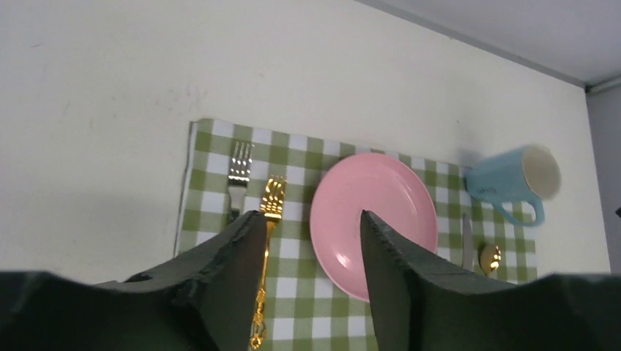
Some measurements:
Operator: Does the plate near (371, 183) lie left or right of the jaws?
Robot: right
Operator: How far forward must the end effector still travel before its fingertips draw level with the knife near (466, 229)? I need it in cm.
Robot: approx. 17.5 centimeters
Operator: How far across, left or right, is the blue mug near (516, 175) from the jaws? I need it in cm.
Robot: right: 27.4 centimeters
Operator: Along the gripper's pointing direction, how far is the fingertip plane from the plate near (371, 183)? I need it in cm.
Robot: approx. 20.5 centimeters
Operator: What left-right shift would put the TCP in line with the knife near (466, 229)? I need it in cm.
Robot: right: 24.3 centimeters
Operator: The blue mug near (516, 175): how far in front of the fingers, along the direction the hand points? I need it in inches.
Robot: approx. 7.6 inches
